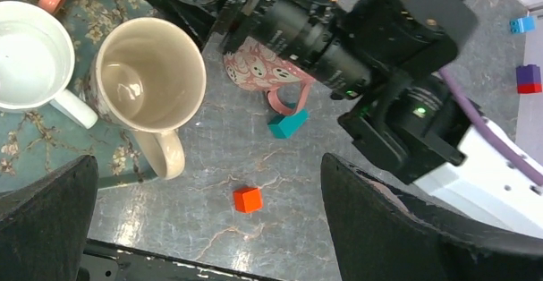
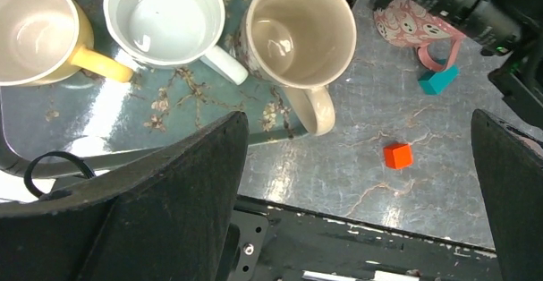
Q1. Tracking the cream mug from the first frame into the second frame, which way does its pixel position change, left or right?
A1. Right

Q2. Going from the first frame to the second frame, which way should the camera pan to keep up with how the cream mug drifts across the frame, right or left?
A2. Right

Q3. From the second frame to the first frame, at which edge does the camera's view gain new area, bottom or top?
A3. Top

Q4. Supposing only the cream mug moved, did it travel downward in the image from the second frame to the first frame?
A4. Yes

